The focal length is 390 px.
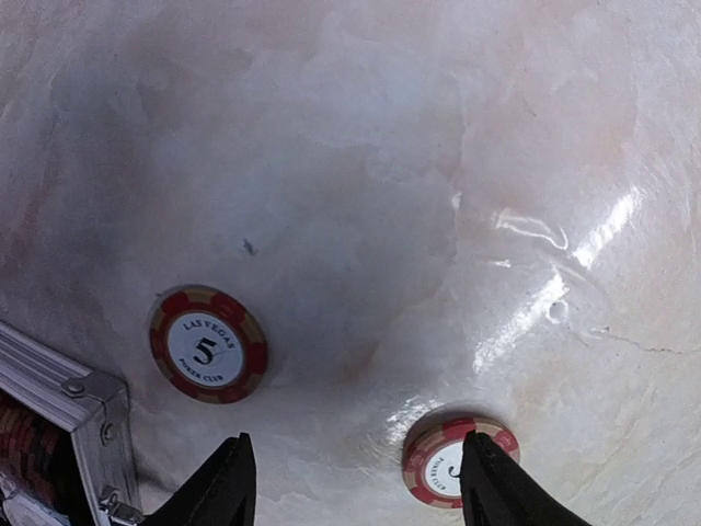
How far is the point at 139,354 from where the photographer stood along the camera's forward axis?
0.391ft

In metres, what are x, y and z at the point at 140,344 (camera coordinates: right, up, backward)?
(-0.073, -0.028, -0.118)

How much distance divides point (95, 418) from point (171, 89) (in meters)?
0.108

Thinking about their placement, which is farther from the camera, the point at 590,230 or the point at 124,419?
the point at 124,419

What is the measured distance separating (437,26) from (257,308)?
0.096 m

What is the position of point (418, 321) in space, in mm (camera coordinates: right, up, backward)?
(19, -17, -109)

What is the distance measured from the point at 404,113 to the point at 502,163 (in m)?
0.030

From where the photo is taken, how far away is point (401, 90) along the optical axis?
0.096 metres

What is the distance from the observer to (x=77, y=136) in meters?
0.105

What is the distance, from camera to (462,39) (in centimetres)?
9.1

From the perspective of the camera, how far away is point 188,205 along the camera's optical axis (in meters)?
0.107

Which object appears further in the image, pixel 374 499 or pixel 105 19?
pixel 374 499

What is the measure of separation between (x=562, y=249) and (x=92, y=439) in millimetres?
160

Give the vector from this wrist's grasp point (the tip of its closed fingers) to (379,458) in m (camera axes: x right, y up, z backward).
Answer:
(0.008, -0.016, -0.026)

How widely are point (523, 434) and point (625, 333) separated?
1.93 inches

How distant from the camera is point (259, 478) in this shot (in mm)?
127

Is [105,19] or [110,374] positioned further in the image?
[110,374]

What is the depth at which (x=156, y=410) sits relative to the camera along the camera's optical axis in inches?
4.88

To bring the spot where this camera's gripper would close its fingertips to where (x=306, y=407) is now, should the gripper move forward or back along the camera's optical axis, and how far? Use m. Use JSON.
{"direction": "forward", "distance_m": 0.024}

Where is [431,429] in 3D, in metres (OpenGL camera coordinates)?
(0.025, -0.053, -0.115)

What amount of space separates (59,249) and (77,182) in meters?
0.026

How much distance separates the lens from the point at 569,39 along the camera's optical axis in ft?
0.290

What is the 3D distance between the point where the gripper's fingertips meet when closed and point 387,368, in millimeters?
29

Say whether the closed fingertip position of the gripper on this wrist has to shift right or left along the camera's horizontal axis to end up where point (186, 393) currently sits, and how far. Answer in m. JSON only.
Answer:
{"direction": "left", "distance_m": 0.057}

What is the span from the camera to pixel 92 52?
0.321ft
